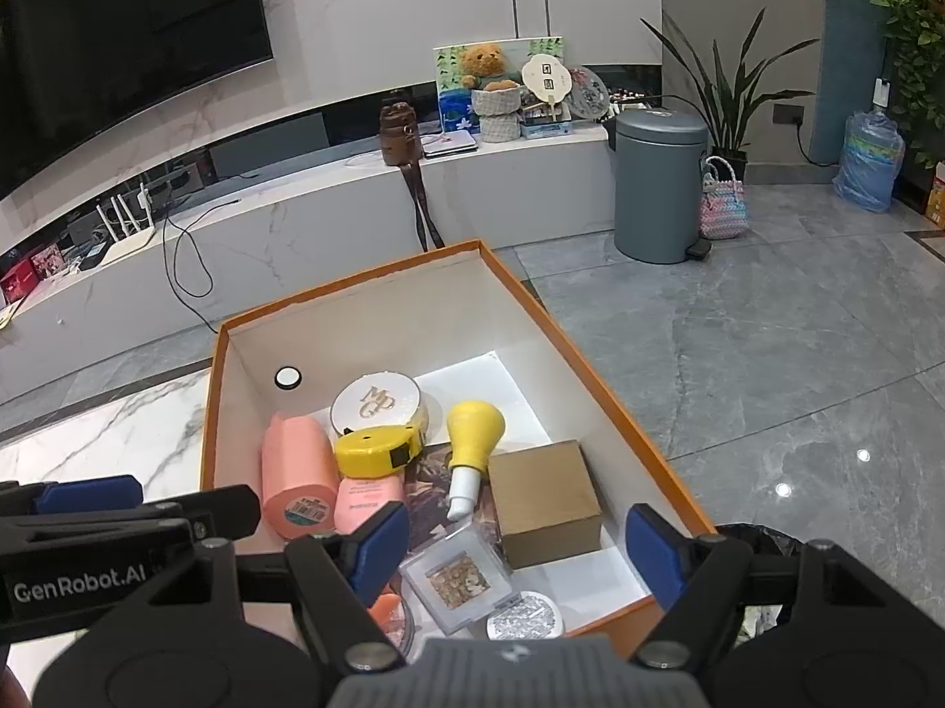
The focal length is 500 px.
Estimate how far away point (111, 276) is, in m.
1.094
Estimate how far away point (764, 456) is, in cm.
83.0
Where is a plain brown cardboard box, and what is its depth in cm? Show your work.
Location: (547, 505)
Endpoints: (535, 448), (557, 559)
Apparent span = sqrt((557 - 535)**2 + (559 - 448)**2) = 113 px
Actual span ~ 6.9 cm
Distance = focal length * actual span / apparent span = 500 * 6.9 / 113 = 30.5 cm
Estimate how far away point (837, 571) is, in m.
0.073
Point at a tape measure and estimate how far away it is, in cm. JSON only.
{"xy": [366, 455], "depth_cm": 29.6}
